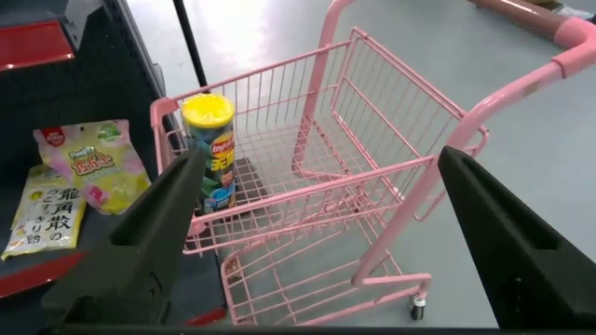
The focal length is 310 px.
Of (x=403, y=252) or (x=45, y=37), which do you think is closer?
(x=45, y=37)

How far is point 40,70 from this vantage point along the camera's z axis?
0.626m

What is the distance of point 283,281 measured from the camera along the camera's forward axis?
1060 millimetres

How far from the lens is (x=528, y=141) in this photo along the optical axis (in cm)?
157.3

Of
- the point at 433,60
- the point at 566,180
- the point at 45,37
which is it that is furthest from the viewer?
the point at 433,60

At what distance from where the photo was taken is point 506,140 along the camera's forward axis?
1583 mm

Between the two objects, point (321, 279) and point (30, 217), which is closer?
point (30, 217)

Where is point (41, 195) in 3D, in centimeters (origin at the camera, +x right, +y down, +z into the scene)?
(-56.1, 6.2, 66.6)

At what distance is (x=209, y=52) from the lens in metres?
2.052

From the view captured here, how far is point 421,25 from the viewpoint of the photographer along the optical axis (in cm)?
247.6

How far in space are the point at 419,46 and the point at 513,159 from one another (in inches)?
45.51

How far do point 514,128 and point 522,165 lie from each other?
264 mm

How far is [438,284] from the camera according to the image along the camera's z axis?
109.6cm

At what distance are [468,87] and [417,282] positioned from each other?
1.424m

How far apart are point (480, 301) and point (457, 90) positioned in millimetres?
1328

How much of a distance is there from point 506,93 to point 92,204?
2.476 feet

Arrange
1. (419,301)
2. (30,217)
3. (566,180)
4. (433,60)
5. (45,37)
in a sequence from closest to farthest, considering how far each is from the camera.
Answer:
(45,37) → (30,217) → (419,301) → (566,180) → (433,60)

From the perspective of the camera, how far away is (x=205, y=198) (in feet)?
1.620

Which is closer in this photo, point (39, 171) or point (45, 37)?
point (45, 37)

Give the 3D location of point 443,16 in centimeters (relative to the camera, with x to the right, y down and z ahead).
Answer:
(122.0, -126.9, 255.4)

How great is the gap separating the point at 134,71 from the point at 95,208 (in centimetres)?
32.1

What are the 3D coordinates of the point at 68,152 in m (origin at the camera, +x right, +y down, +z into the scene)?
(-0.433, -0.029, 0.574)

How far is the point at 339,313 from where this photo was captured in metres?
0.992
